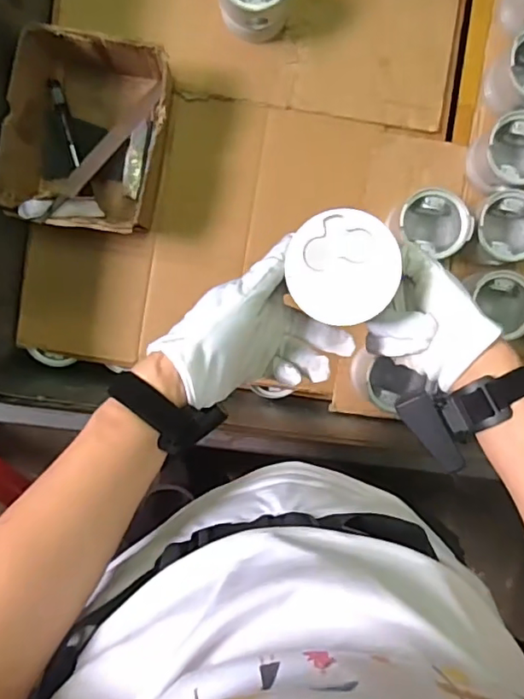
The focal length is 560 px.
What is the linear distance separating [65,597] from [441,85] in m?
0.70

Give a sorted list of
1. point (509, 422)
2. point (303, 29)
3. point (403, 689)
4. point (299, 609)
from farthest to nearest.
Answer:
point (303, 29) > point (509, 422) > point (299, 609) > point (403, 689)

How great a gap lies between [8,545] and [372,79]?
663 millimetres

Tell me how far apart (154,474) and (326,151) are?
0.50 m

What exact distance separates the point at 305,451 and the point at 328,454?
25 mm

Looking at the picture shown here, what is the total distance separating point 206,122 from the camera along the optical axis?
0.71 m

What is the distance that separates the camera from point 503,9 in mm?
681

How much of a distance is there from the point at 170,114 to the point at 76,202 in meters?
0.16

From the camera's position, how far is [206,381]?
38.8 cm

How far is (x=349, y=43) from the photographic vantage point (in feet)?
2.31

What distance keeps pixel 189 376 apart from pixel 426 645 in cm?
21.0

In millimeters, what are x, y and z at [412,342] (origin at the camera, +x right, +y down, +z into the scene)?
(123, -6, 448)

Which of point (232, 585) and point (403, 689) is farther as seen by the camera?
point (232, 585)

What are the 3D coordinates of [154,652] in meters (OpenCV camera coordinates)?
(-0.057, 0.163, 0.305)

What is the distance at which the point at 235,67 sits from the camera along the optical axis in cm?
70.6

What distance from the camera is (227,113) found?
2.338 ft

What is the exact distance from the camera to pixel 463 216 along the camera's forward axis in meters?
0.64

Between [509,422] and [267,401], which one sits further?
[267,401]

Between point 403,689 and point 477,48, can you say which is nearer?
point 403,689

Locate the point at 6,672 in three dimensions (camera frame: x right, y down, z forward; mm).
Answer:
(-136, 172, 305)

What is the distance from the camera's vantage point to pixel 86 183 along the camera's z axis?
0.70 meters

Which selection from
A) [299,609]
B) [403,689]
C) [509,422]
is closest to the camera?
[403,689]

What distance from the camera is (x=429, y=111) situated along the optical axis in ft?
2.32
